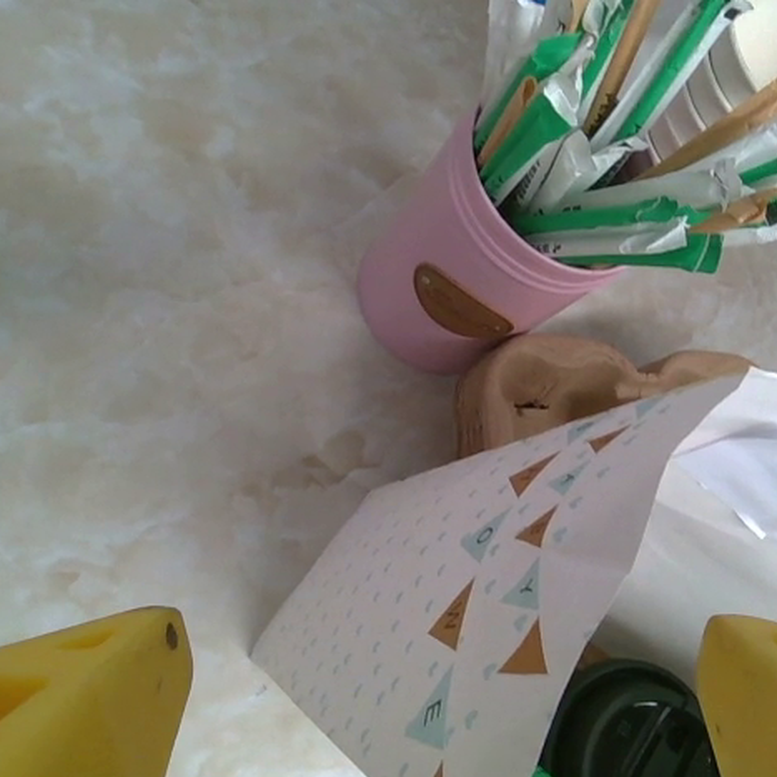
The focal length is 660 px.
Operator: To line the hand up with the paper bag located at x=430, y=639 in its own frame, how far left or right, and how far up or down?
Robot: 3 millimetres left; 47 millimetres down
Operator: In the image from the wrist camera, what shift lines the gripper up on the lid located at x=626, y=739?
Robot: 75 millimetres right; 169 millimetres down
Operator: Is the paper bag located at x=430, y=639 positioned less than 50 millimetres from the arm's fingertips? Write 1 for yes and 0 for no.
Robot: 0
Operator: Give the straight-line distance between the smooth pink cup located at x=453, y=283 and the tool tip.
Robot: 242 millimetres
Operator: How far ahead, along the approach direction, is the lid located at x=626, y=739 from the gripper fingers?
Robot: 111 millimetres
